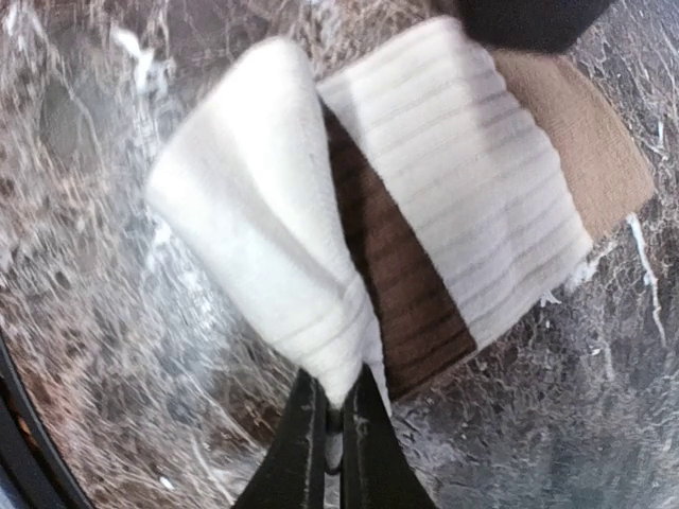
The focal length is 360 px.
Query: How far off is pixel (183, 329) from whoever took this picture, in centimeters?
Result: 9.4 cm.
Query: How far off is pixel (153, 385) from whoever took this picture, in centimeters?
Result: 9.5 cm.
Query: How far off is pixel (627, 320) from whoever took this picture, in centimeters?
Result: 10.2 cm.
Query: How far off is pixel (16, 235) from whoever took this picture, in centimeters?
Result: 8.8 cm.
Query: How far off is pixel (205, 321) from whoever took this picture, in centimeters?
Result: 9.4 cm.
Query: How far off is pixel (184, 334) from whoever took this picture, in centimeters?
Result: 9.4 cm.
